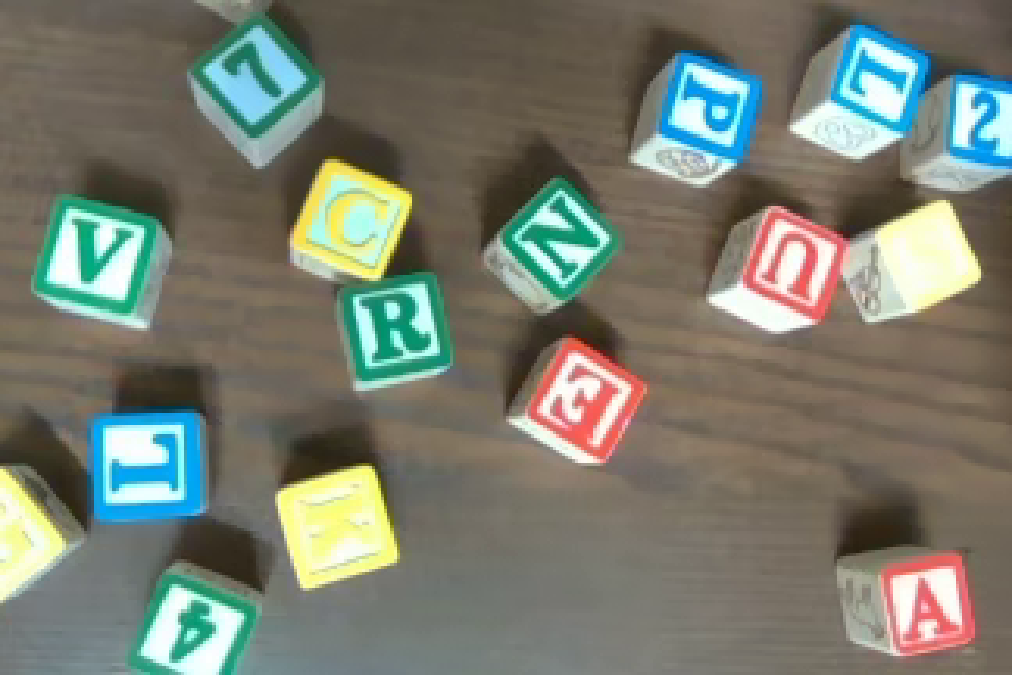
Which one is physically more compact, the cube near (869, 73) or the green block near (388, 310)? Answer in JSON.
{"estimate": "green block"}
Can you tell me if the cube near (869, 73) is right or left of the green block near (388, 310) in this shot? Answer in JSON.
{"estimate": "right"}
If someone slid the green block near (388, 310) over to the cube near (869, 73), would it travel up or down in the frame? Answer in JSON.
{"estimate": "up"}
